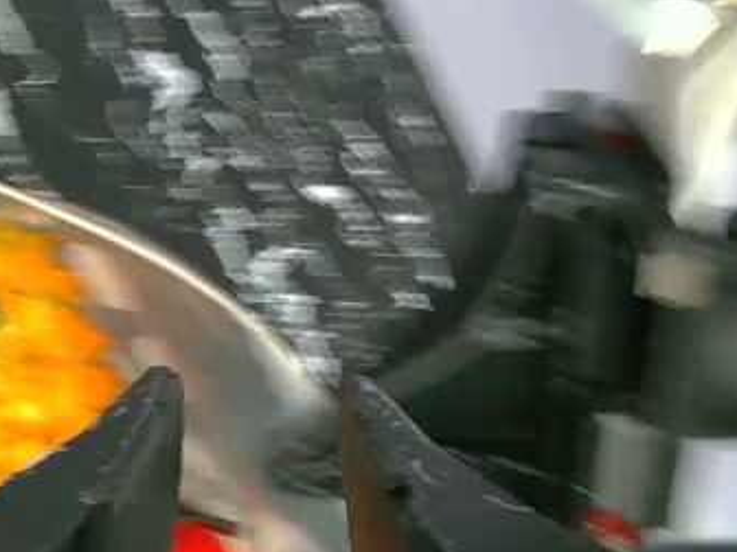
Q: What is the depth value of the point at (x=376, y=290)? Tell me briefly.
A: Maybe 24.6 inches.
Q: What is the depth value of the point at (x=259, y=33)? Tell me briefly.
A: Maybe 24.3 inches.
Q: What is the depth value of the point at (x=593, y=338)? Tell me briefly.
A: Maybe 7.4 inches.
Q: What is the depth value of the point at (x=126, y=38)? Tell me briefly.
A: Maybe 21.1 inches.
